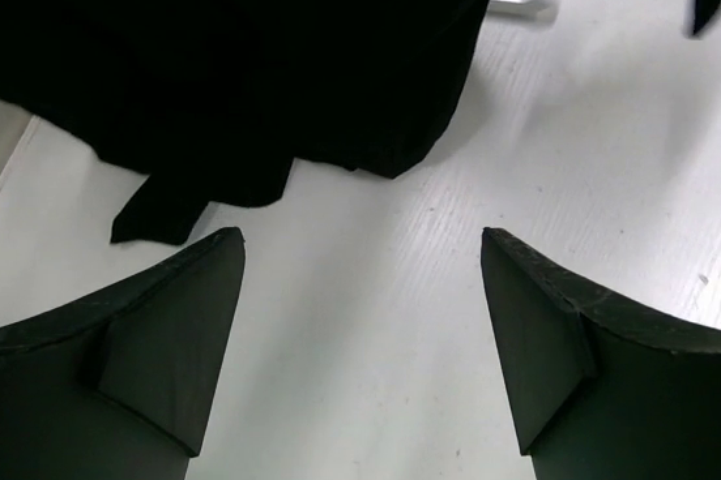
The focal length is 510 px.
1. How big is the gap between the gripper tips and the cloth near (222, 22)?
I estimate 234 mm.
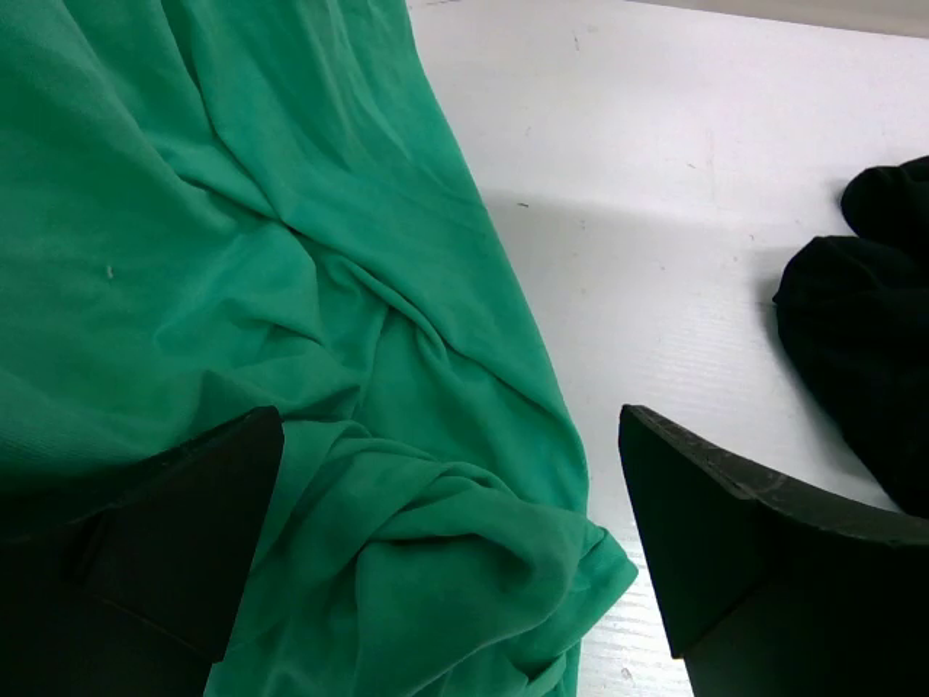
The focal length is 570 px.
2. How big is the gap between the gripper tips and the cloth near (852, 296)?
I estimate 194 mm.
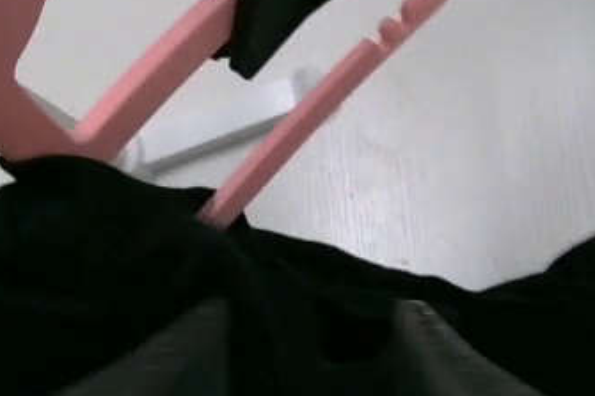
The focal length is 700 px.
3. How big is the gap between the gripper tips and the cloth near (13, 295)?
I estimate 70 mm.
